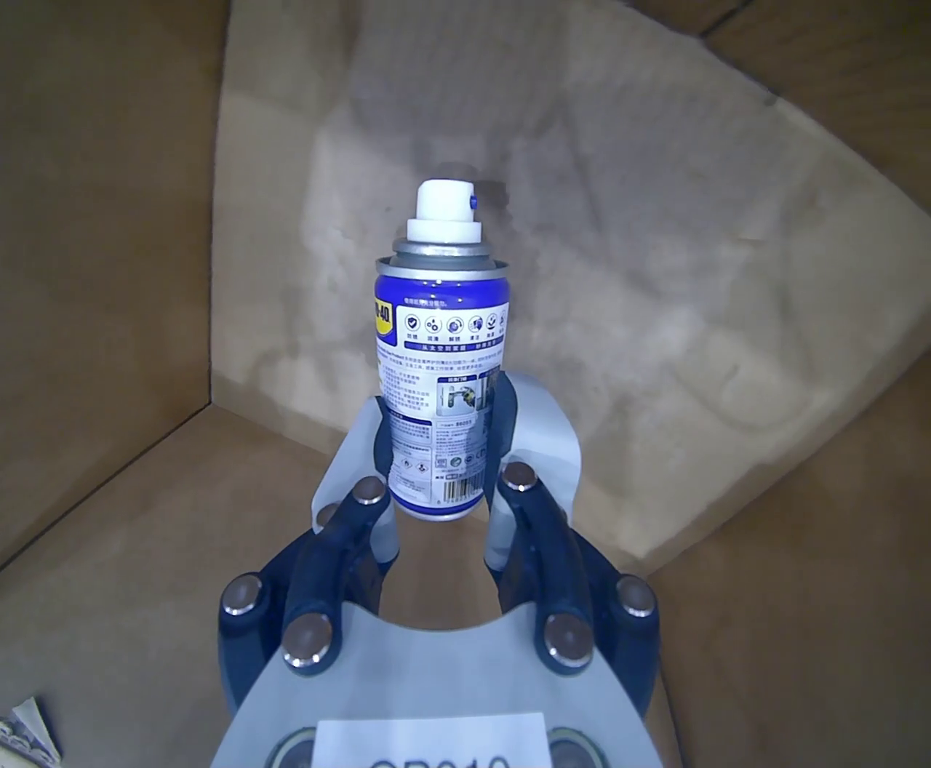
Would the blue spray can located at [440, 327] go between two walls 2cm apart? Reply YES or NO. NO
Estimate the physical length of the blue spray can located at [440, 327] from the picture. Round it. ~11cm
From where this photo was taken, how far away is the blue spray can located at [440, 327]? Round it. ~10cm
